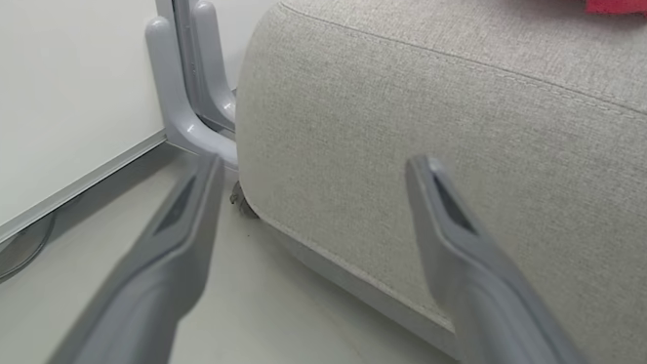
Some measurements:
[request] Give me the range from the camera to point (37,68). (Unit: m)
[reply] approximately 0.508 metres
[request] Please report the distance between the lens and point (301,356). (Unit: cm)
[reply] approximately 52.2 centimetres
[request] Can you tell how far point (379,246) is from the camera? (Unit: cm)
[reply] approximately 41.2 centimetres
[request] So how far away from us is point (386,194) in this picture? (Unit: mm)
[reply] approximately 374 millimetres
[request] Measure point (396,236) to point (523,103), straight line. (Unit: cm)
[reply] approximately 15.1 centimetres
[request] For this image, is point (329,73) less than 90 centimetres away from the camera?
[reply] yep
